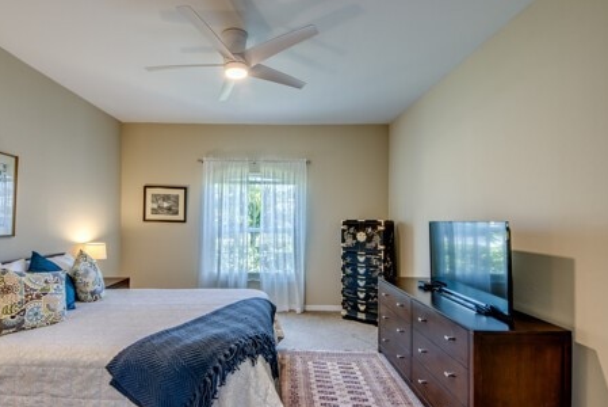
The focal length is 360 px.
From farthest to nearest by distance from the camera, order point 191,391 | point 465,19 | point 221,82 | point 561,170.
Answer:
point 221,82 → point 465,19 → point 561,170 → point 191,391

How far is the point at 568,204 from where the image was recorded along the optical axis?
6.92 feet

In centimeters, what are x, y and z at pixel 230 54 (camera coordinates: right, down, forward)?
(-52, -104, 251)

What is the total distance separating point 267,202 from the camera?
5113mm

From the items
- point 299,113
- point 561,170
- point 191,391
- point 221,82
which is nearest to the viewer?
point 191,391

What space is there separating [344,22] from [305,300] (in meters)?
3.73

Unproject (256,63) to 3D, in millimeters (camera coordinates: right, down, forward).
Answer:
(-351, -1012, 2612)

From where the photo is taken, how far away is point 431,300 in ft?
8.90

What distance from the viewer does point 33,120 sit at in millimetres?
3175

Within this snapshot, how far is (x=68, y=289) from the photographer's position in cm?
277

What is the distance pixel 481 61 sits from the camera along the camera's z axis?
118 inches

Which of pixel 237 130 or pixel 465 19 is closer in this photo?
pixel 465 19

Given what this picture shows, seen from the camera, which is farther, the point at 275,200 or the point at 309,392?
the point at 275,200

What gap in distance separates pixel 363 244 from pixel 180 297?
8.23 ft

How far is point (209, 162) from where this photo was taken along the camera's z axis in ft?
16.7

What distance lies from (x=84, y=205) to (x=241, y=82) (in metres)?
2.35

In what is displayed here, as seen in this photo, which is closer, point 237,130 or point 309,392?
point 309,392

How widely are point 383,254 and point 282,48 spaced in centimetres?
309

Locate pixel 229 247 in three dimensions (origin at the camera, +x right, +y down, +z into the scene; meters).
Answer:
(-1.07, 0.62, 5.05)

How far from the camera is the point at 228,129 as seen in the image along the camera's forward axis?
17.0ft

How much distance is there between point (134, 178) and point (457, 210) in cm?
416

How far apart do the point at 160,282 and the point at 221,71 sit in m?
3.18

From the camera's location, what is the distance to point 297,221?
5.15 m
